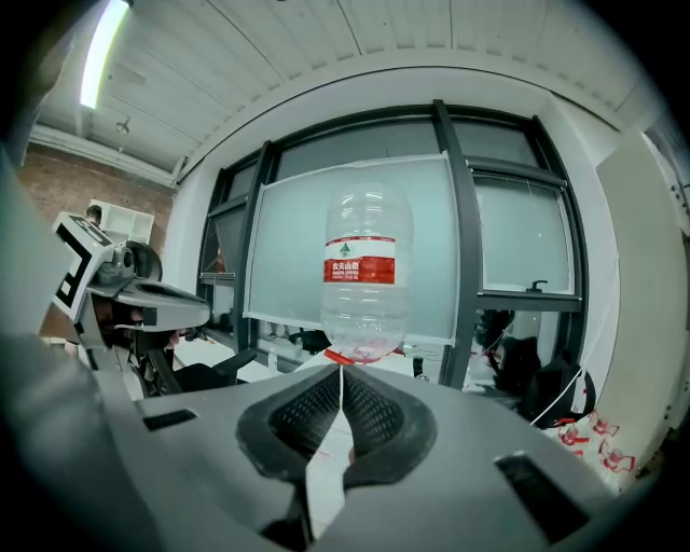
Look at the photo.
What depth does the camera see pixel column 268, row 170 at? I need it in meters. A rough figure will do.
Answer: 1.4 m, roughly.
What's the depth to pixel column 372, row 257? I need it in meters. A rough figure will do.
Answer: The depth is 0.3 m.
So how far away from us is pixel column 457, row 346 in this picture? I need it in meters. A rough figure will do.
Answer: 0.7 m, roughly.
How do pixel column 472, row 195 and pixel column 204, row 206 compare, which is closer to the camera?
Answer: pixel column 472, row 195
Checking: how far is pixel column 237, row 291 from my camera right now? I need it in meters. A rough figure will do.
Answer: The depth is 1.2 m.
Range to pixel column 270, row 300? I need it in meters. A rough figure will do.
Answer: That's 1.2 m.
